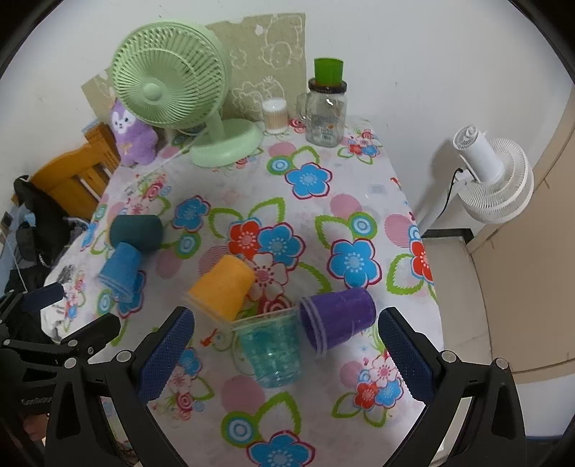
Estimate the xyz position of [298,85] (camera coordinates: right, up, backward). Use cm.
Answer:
(3.0, 38.0, -42.4)

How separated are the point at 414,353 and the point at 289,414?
227mm

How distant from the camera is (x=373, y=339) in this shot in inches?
10.05

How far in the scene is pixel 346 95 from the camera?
443mm

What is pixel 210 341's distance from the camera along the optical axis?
0.268 metres

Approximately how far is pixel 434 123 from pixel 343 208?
19.03 inches

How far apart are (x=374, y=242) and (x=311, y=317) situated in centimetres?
17.8

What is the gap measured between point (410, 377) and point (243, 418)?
246 millimetres

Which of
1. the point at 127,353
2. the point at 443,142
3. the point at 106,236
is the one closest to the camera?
the point at 127,353

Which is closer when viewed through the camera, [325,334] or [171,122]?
[325,334]

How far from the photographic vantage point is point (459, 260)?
1.042 m

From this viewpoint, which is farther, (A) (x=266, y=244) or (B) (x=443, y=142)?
(B) (x=443, y=142)

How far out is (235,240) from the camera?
34.0 centimetres

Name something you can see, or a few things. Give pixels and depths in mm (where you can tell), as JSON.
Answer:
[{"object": "white floor fan", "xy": [492, 180]}, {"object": "orange cup", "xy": [223, 287], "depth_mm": 244}]

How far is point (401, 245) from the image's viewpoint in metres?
0.316

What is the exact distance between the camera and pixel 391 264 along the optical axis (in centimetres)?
30.2

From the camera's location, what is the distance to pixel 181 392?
23.2cm

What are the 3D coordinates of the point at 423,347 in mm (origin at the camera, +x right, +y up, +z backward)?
(56, -41, -70)
